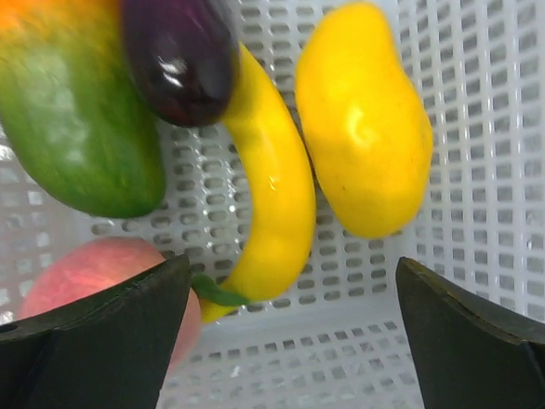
Q: How far across, left or right, is the pink fruit at pixel column 84, row 275 from the jaws?
a: left by 8 cm
b: right by 8 cm
A: a: left by 8 cm
